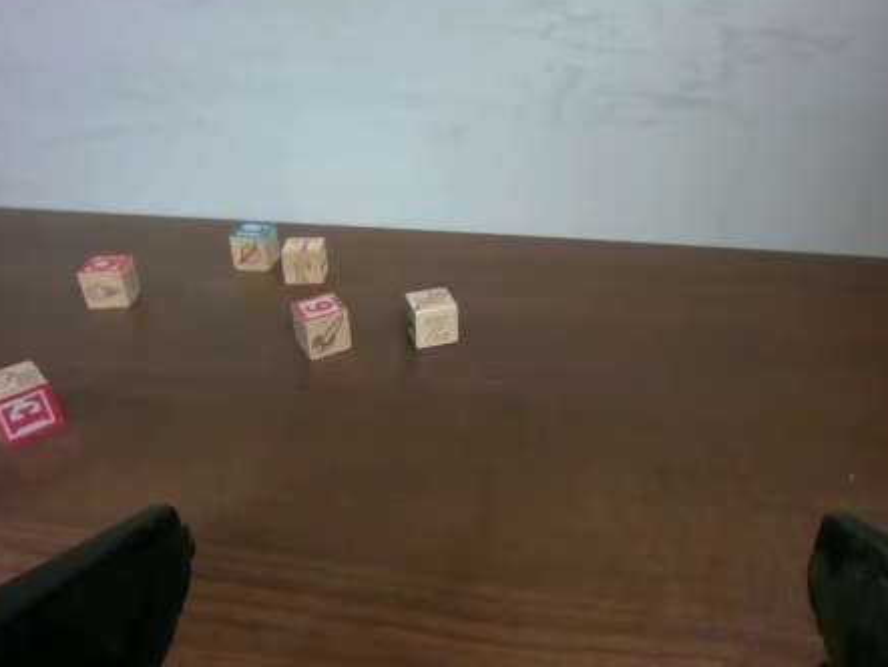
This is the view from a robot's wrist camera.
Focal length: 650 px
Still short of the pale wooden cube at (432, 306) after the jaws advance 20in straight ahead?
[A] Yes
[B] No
B
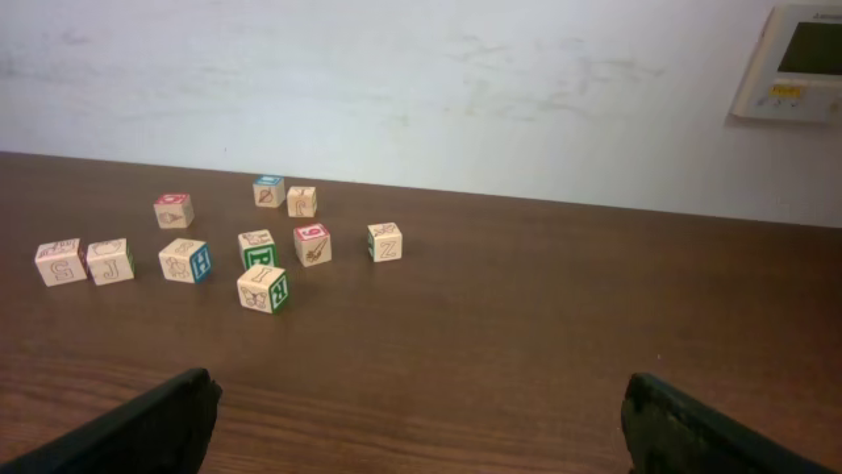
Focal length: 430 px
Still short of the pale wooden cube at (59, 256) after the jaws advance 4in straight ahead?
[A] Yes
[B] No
A
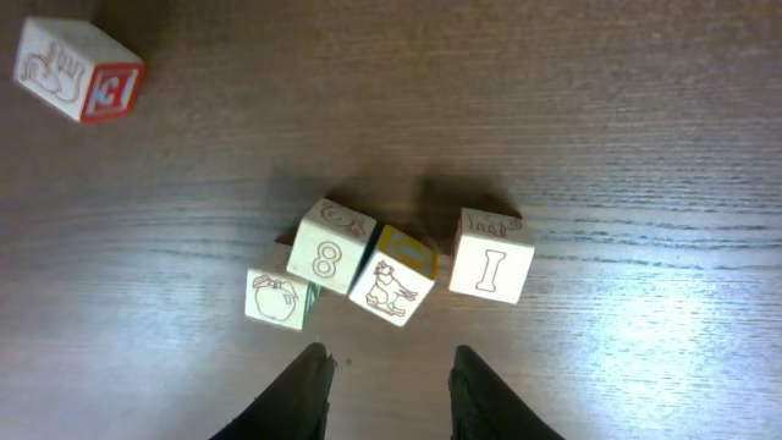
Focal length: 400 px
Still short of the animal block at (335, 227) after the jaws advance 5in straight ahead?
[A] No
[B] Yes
A
